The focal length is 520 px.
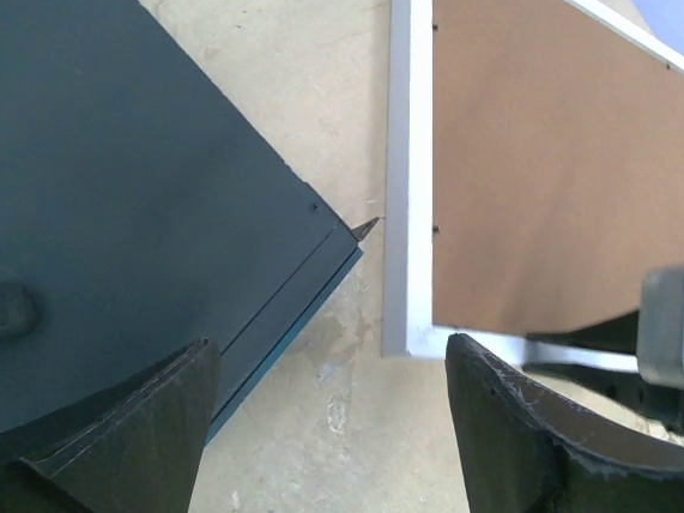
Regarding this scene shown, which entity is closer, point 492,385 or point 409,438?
point 492,385

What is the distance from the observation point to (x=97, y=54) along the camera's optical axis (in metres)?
0.217

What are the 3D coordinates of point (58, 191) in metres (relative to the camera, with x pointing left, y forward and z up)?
(0.108, 0.199, 0.025)

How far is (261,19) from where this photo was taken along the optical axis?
1.028 ft

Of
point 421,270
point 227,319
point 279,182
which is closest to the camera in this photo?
point 227,319

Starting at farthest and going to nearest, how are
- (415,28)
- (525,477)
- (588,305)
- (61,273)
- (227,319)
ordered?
(588,305)
(415,28)
(227,319)
(61,273)
(525,477)

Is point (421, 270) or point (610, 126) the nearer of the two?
point (421, 270)

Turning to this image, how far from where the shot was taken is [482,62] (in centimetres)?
37.4

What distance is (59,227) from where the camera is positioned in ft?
0.643

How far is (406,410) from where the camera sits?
1.000ft

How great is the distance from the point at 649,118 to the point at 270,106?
388 millimetres

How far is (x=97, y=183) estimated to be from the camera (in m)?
0.206

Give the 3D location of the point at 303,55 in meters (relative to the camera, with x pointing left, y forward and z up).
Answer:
(0.024, 0.323, 0.125)

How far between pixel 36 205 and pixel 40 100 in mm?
43

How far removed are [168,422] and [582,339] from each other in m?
0.245

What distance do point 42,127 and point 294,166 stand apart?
13.4cm

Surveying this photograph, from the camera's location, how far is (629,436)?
7.6 centimetres

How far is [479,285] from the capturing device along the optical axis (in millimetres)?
325

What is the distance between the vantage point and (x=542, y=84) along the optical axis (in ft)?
1.330

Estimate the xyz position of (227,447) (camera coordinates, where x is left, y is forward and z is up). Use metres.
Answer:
(0.056, 0.251, -0.093)

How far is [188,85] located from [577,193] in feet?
0.999

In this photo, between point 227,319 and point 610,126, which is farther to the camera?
point 610,126

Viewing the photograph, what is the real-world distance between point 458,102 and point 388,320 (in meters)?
0.160
